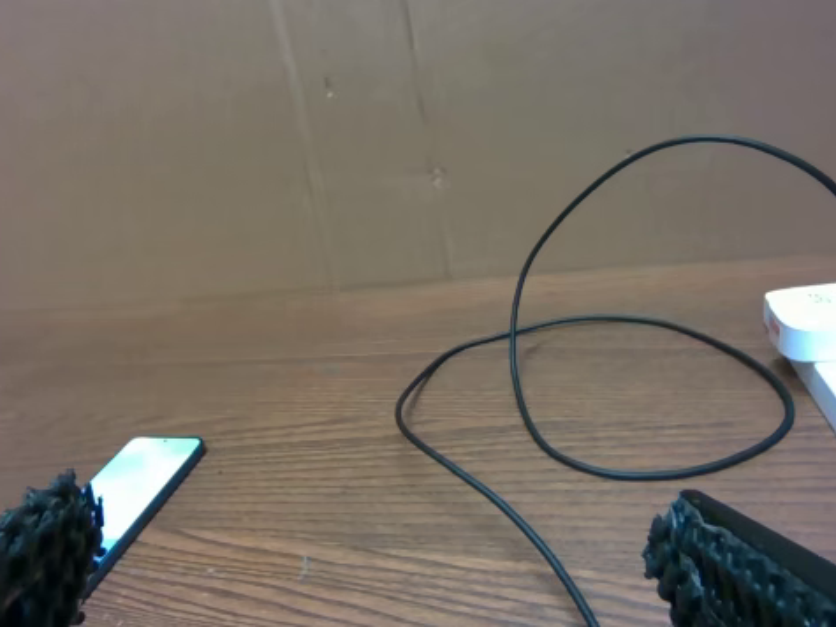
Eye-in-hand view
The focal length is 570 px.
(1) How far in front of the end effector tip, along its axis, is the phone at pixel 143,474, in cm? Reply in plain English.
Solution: Measured along the approach axis, the fingertips are short of the phone at pixel 143,474 by 26.2 cm.
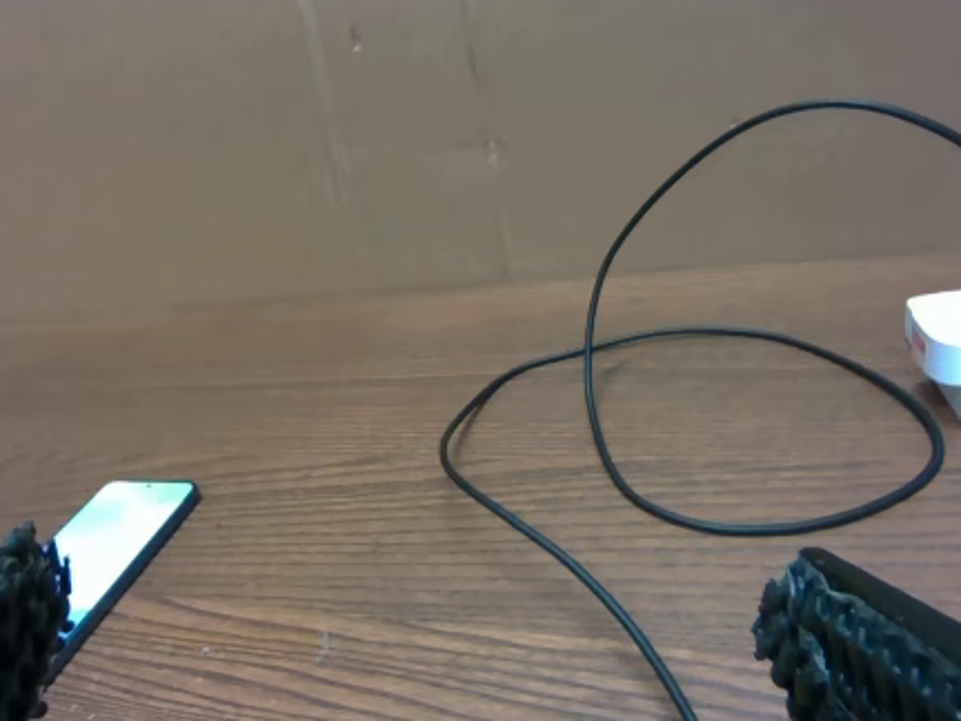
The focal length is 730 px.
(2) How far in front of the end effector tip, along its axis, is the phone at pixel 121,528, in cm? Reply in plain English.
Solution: Measured along the approach axis, the fingertips are short of the phone at pixel 121,528 by 26.2 cm.
